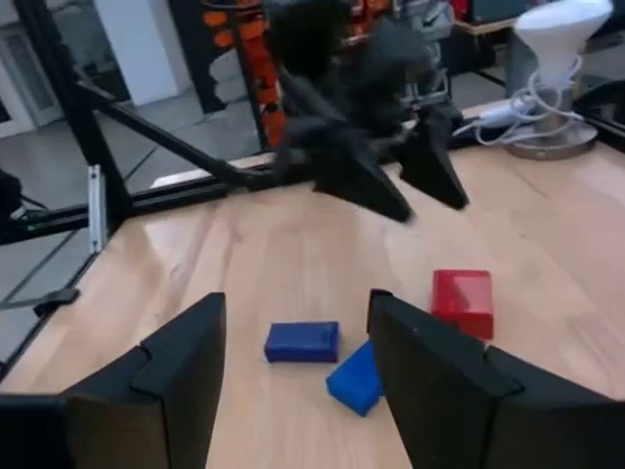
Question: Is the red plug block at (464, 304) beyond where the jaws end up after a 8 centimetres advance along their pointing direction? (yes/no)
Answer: yes

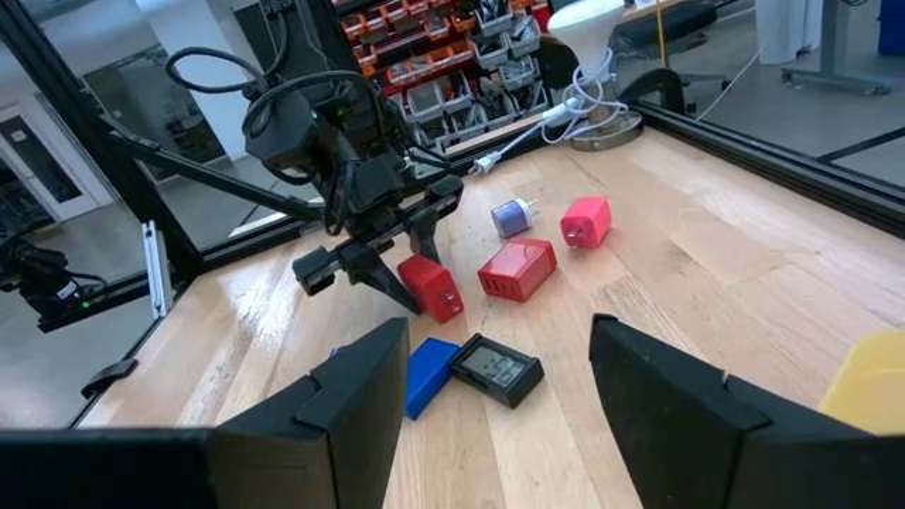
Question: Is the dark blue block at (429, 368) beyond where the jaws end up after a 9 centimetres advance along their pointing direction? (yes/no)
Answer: yes

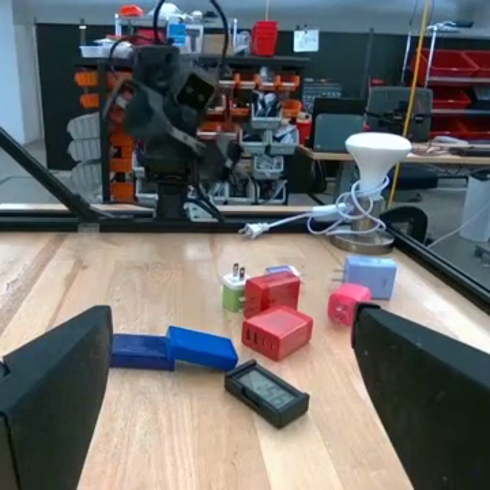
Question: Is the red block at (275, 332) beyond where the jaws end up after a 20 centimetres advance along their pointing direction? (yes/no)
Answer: yes

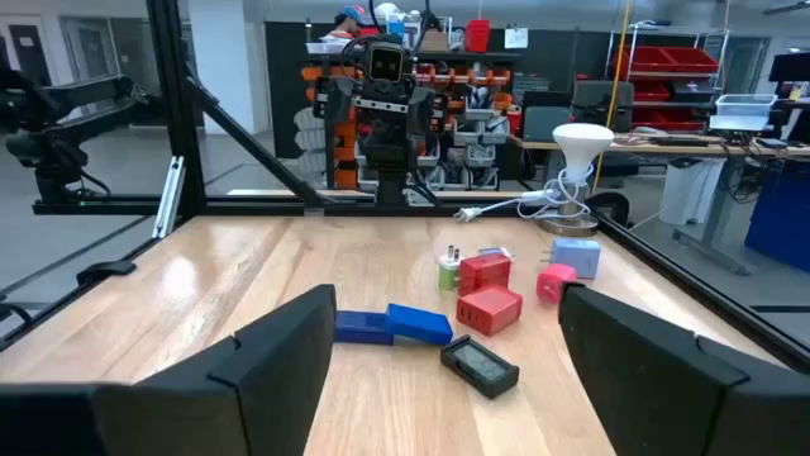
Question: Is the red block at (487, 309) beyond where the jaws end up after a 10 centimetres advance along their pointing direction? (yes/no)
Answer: yes

